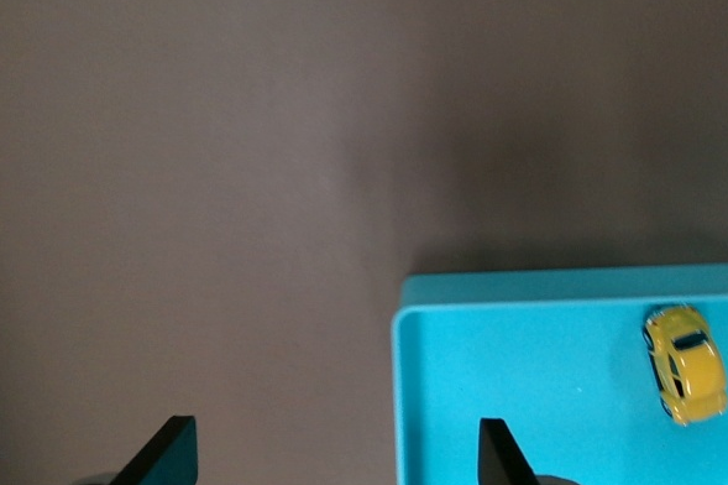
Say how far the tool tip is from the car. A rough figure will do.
317 mm
